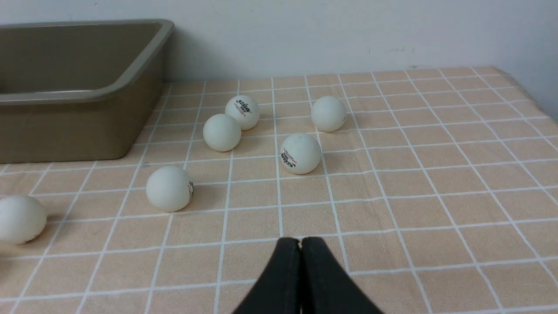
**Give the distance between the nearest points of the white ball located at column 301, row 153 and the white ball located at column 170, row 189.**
84 millimetres

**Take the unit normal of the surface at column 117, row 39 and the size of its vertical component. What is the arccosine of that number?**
85°

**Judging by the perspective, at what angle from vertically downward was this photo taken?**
55°

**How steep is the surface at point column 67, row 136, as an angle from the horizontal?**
73°

